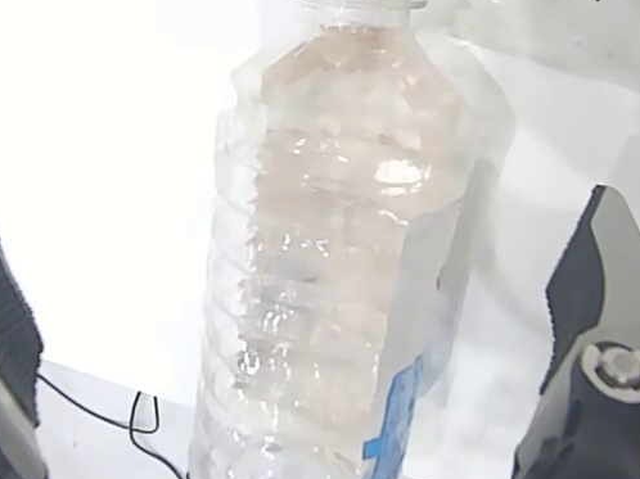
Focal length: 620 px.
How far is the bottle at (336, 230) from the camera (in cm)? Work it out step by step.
Physical size ≈ 7.2 cm
Edge pixels: (215, 218), (451, 243)
Apparent size = √((451 - 215)² + (243 - 218)²) = 237 px
Depth = focal length × physical size / apparent size = 620 × 7.2 / 237 = 18.8 cm
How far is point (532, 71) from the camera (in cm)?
16.2
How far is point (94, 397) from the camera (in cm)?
126.6
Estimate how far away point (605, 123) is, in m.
0.16
